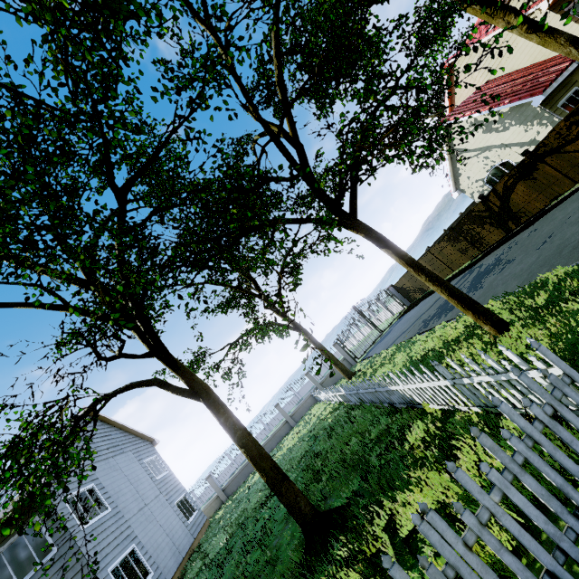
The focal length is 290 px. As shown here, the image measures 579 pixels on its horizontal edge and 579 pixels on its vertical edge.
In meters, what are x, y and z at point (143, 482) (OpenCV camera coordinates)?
(-7.90, 10.45, 15.66)

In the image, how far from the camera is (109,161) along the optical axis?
4.23 m

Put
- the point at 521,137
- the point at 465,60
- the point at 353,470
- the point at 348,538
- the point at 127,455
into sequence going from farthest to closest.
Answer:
the point at 465,60, the point at 127,455, the point at 521,137, the point at 353,470, the point at 348,538

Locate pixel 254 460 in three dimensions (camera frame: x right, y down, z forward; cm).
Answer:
(-73, 356, 604)

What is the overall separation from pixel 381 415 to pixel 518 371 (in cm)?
618

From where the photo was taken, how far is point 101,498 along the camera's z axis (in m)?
12.3

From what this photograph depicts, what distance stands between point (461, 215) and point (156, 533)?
34.1 metres

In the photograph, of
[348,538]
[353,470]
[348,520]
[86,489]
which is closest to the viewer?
[348,538]

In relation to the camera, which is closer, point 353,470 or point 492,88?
point 353,470

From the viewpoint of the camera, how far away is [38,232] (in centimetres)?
384

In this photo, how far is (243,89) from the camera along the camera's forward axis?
19.9 feet

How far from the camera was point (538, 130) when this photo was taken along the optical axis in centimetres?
1402

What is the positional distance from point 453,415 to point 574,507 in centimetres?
244

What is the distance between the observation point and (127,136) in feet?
15.6

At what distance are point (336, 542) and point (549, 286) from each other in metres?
6.69

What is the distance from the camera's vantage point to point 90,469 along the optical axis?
4.46 m

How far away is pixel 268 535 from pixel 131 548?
7.91 metres

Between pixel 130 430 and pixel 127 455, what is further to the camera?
pixel 130 430

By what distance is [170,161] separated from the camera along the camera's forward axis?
12320mm

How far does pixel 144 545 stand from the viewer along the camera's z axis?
1230 centimetres

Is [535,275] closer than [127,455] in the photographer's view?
Yes

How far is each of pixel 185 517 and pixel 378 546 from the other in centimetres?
1712

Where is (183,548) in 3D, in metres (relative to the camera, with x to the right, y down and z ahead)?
(-5.24, 12.77, 14.26)
